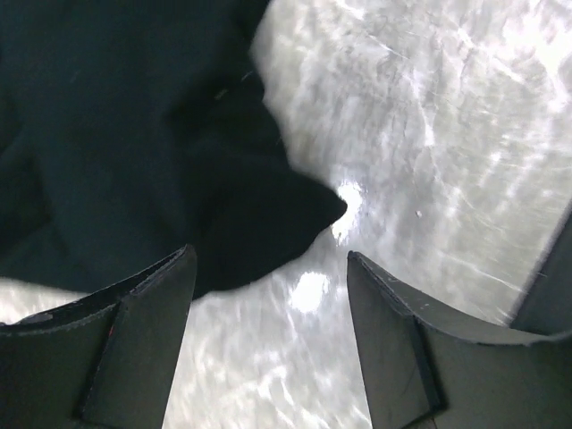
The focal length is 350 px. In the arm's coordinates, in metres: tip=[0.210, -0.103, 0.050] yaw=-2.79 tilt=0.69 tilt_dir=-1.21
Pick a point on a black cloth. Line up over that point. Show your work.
Black cloth: at (141, 147)
Going straight down, the gripper lands at: (274, 236)
Gap right in the image ~ -0.067 m
Gap up in the image ~ 0.046 m
Image right, in the arm's axes = (cos(yaw), sin(yaw)) = (cos(-2.79), sin(-2.79)) = (-0.939, -0.344)
Image up, in the arm's axes = (-sin(yaw), cos(yaw)) = (0.344, -0.939)
Move = gap right * image right + gap up * image up = -0.067 * (-0.939, -0.344) + 0.046 * (0.344, -0.939) = (0.079, -0.020) m
New position = tip + move = (0.210, -0.103) + (0.079, -0.020) = (0.289, -0.123) m
Length of the move = sqrt(0.079**2 + (-0.020)**2) = 0.081 m
Lined up before moving (within 0.02 m)? 0.081 >= 0.02, so no
